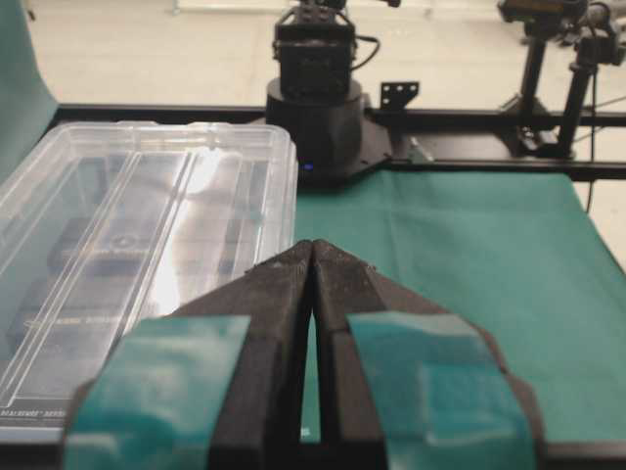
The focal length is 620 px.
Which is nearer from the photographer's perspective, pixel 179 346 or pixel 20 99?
pixel 179 346

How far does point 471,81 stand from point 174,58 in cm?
152.2

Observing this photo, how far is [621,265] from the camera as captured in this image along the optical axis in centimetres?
64.0

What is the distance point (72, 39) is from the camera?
3507 millimetres

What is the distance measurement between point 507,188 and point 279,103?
0.302 m

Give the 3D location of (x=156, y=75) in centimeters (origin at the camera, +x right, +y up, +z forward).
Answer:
(-70.9, 75.5, 303.8)

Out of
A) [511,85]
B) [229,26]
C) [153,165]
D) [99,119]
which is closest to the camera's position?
[153,165]

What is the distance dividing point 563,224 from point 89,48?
321.1 centimetres

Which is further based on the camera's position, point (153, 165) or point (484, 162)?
point (484, 162)

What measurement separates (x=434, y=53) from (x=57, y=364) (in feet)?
10.660

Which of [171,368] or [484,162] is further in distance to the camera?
[484,162]

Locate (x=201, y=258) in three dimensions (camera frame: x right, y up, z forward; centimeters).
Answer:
(-7.0, -2.0, 43.4)

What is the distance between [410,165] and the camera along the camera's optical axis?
31.78 inches

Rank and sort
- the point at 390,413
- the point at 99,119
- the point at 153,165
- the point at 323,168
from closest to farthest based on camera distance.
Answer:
the point at 390,413 → the point at 153,165 → the point at 323,168 → the point at 99,119

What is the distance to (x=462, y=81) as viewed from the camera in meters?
2.953

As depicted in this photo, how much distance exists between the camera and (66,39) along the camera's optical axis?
11.498 feet

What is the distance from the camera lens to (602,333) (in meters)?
0.550

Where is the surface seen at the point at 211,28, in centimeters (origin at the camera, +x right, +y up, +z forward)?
(-54.2, 121.0, 373.2)

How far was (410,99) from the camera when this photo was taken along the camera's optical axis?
3.042 ft

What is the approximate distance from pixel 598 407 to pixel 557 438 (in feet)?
0.164

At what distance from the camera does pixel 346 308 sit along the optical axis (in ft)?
0.323

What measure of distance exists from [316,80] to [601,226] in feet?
1.223

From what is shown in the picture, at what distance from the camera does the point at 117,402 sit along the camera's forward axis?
0.227ft
